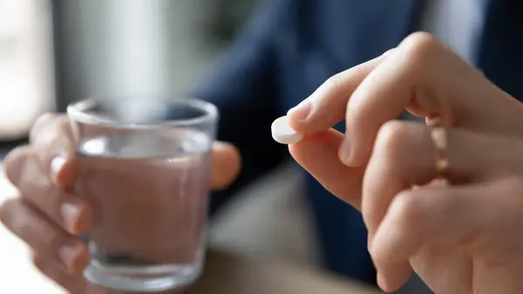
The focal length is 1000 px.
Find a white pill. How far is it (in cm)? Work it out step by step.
Position in the image: (284, 132)
Endpoints: (273, 122), (298, 141)
Apparent span = √((298 - 273)² + (141 - 122)²) = 31 px
Actual span ≈ 1.0 cm
Distance = focal length · actual span / apparent span = 1000 · 1.0 / 31 = 32.3 cm
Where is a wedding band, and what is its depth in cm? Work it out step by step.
Position in the image: (440, 147)
Endpoints: (437, 119), (444, 178)
Apparent span = √((444 - 437)² + (178 - 119)²) = 59 px
Actual span ≈ 1.8 cm
Distance = focal length · actual span / apparent span = 1000 · 1.8 / 59 = 30.5 cm
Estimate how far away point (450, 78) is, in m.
0.313
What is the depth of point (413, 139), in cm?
30.4
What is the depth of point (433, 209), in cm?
29.8
